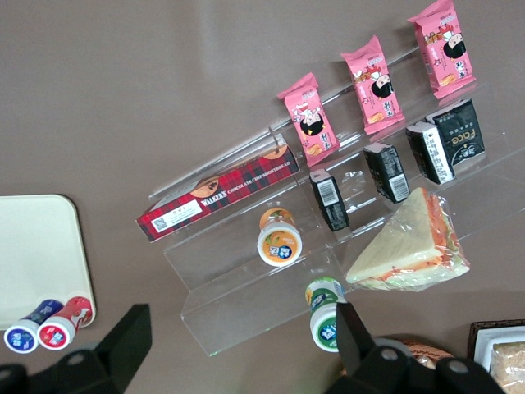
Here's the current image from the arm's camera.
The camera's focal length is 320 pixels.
To get to the sandwich in this view, which way must the orange-capped small bottle @ <279, 240> slide, left or right?

right

is the robot's hand on the left or right of the green-capped small bottle @ <326, 324> in this shot?

left

To get the sandwich to the green-capped small bottle @ <326, 324>, which way does it have to go in the frame: down or up?

down

Hey, if I nudge the gripper 460 millimetres forward, are the fingertips going to end up past the orange-capped small bottle @ <279, 240>?

yes

